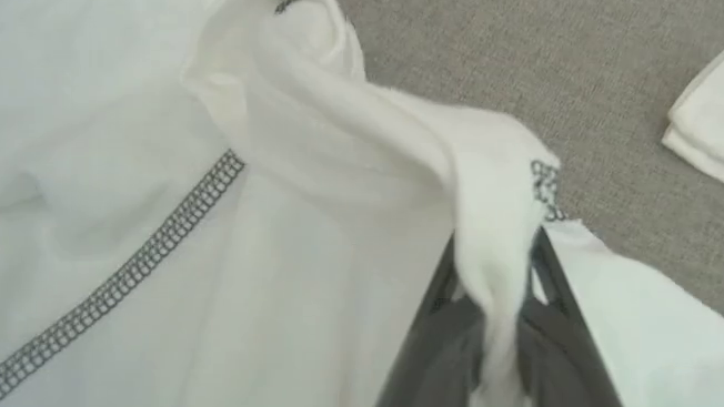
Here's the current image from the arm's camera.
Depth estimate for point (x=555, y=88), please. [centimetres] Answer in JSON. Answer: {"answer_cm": 18.7}
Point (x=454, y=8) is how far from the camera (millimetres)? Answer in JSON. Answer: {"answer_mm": 206}
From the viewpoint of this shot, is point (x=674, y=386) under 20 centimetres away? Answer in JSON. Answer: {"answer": true}
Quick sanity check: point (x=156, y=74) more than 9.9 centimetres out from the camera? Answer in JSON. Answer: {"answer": true}
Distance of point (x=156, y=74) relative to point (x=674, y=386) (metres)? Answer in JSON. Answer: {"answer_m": 0.181}
